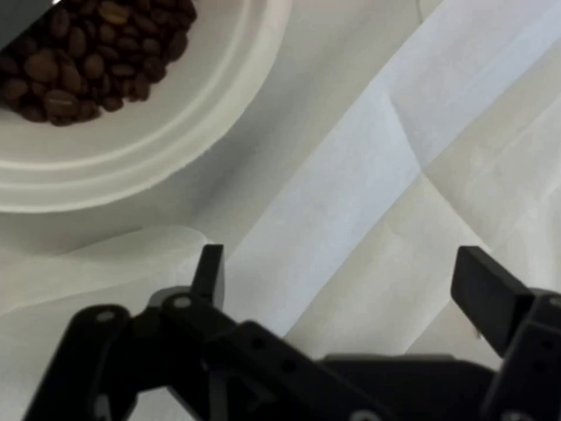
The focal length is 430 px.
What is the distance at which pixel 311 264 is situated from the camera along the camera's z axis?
23.7 cm

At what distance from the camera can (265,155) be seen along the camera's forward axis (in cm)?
20.7

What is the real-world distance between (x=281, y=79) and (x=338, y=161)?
2.05 inches

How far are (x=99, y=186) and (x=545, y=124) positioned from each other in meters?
0.244

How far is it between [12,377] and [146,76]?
0.471 ft

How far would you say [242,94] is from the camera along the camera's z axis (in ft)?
0.477

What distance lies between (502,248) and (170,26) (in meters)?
0.234

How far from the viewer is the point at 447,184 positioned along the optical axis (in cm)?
24.9

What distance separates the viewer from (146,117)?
0.151m

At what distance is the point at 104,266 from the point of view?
182 mm

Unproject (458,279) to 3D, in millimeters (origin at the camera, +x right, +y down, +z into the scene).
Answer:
(65, 25, 160)

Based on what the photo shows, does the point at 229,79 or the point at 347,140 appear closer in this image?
the point at 229,79

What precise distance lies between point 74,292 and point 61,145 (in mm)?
65

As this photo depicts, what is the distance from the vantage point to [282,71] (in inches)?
7.76

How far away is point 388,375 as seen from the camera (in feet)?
0.299

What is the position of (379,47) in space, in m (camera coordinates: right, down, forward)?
(0.048, -0.079, 0.211)

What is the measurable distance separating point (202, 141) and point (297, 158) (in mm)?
76

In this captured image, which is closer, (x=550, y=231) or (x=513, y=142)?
(x=513, y=142)

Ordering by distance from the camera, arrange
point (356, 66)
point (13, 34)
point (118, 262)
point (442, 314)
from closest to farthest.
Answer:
point (13, 34) → point (118, 262) → point (356, 66) → point (442, 314)

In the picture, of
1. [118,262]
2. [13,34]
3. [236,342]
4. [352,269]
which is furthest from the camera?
[352,269]

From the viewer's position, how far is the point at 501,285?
0.434 feet

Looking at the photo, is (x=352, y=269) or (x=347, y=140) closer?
(x=347, y=140)

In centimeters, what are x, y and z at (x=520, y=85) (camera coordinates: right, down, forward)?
(12.9, -6.8, 24.0)
